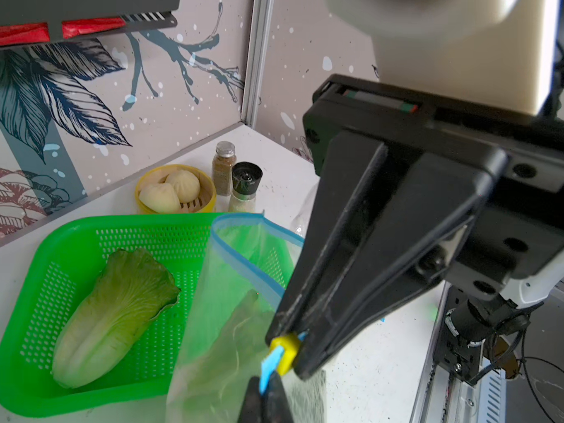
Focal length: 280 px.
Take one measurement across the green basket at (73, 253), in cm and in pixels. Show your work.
Real size ≈ 26.7 cm
Opposite edges: (70, 412), (129, 215)
Size in pixels = √((129 − 70)² + (412 − 215)²) = 206 px
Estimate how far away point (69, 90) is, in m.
0.532
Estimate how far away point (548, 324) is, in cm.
58.8
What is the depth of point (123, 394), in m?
0.307
